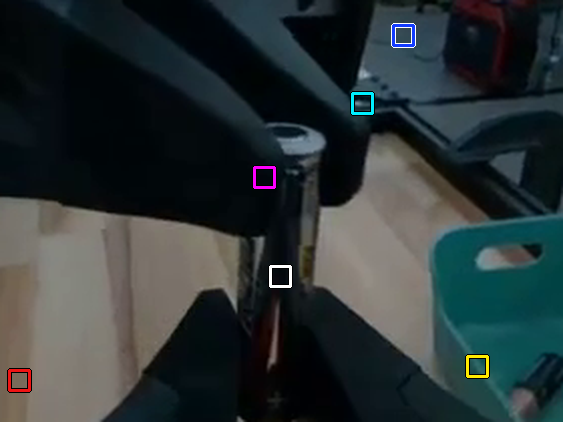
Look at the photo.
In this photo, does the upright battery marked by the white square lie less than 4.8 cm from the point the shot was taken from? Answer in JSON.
{"value": false}

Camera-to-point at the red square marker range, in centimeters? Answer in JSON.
{"value_cm": 29.8}

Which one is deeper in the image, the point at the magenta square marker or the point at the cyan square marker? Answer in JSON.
{"value": "point at the cyan square marker"}

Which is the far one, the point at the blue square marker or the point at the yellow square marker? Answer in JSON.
{"value": "point at the blue square marker"}

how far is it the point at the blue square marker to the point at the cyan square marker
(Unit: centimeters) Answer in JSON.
{"value_cm": 339.6}

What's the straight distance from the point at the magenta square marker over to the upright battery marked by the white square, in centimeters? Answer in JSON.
{"value_cm": 1.4}

